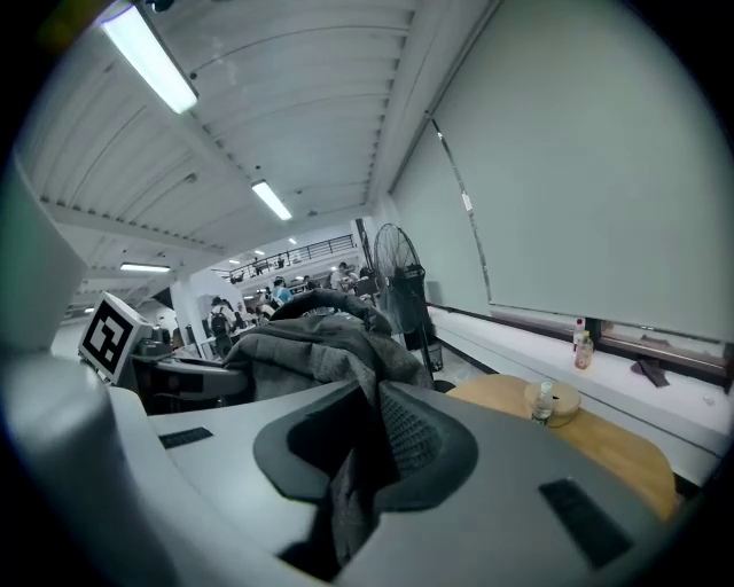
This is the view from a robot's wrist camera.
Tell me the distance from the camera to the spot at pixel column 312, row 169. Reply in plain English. The depth of the spot at pixel column 312, row 169 is 8.2 ft.
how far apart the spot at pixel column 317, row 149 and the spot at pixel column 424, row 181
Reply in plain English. The spot at pixel column 317, row 149 and the spot at pixel column 424, row 181 sit about 5.4 ft from each other.
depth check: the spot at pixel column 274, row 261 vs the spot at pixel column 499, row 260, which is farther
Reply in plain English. Comparing the spot at pixel column 274, row 261 with the spot at pixel column 499, row 260, the object at greater depth is the spot at pixel column 274, row 261.
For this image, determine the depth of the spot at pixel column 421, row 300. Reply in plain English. The spot at pixel column 421, row 300 lies at roughly 4.4 ft from the camera.
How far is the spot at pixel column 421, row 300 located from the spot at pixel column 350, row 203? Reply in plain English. The actual distance between the spot at pixel column 421, row 300 and the spot at pixel column 350, row 203 is close to 12.7 ft.
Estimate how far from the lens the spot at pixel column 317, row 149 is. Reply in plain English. The spot at pixel column 317, row 149 appears at a camera distance of 6.9 ft.
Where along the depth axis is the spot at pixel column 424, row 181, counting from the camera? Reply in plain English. In camera coordinates, the spot at pixel column 424, row 181 has a depth of 6.9 ft.
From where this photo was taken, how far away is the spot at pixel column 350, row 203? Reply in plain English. The distance from the camera to the spot at pixel column 350, row 203 is 13.8 ft.
